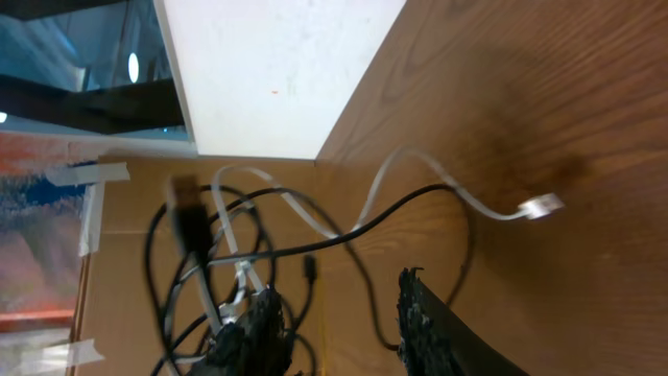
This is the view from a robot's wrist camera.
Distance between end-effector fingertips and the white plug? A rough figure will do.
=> 0.25 m away.
